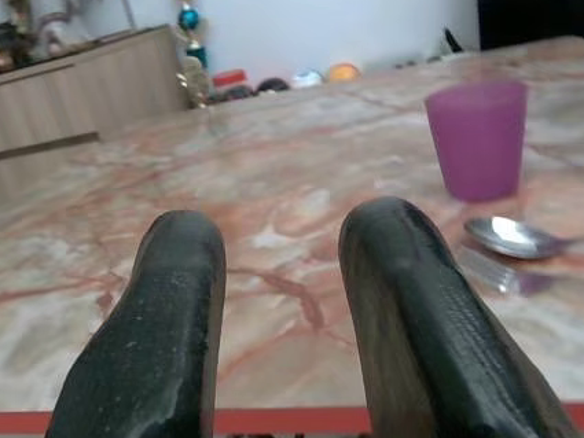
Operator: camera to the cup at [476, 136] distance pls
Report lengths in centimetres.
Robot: 42.1 cm
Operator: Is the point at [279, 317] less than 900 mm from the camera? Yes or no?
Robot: Yes
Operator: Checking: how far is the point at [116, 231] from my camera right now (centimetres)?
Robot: 56.7 cm
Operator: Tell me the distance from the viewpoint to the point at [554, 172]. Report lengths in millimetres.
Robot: 483 mm
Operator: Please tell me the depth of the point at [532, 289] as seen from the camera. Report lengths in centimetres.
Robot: 33.7 cm
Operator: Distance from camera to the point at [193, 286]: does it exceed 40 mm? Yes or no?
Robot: Yes
